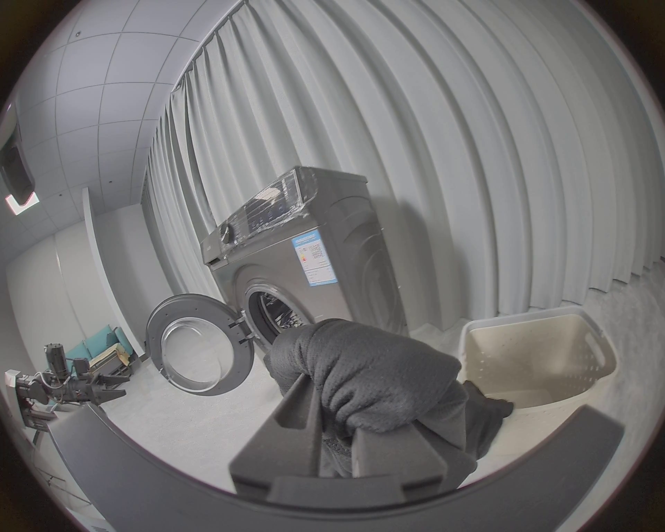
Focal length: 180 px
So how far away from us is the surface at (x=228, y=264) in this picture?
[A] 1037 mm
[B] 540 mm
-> [B] 540 mm
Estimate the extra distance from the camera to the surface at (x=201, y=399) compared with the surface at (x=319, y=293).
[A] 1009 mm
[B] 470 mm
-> [B] 470 mm
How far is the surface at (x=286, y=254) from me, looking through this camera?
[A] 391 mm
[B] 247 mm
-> [A] 391 mm
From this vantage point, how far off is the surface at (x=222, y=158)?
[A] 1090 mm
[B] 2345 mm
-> [A] 1090 mm
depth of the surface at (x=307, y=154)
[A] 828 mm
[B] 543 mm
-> [A] 828 mm
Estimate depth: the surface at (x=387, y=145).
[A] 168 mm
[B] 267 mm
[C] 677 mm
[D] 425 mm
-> [C] 677 mm
